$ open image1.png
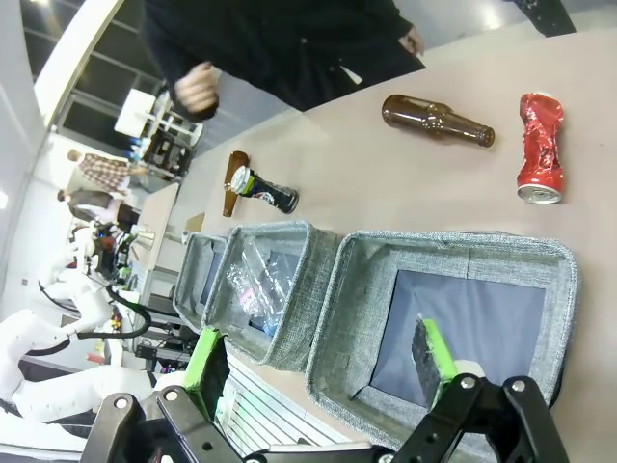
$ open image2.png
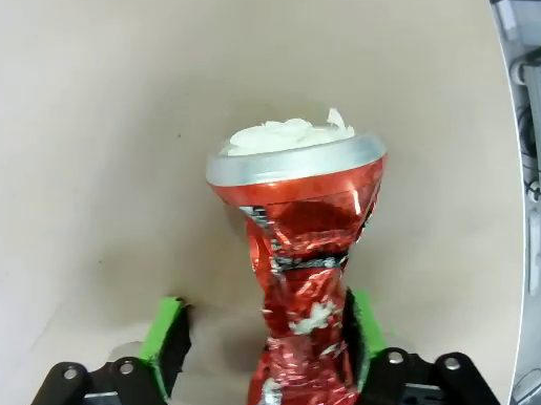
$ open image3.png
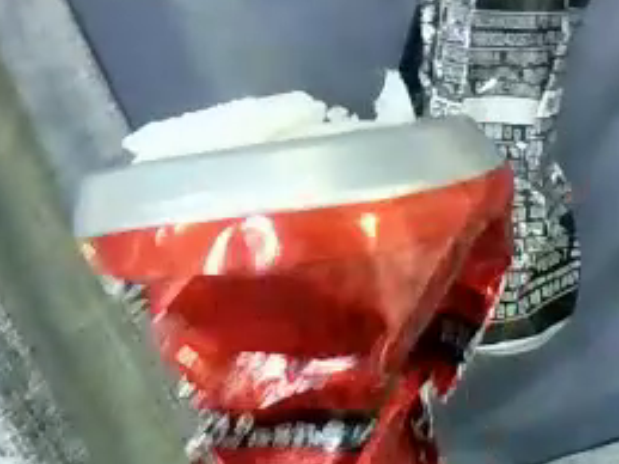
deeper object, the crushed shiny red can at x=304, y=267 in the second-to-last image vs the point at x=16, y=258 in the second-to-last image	The point at x=16, y=258 in the second-to-last image
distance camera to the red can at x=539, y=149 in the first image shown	1 ft
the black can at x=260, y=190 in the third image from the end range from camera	2 ft
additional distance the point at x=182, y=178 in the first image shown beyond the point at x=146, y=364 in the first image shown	9 ft
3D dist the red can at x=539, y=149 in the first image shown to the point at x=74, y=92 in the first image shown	21 ft
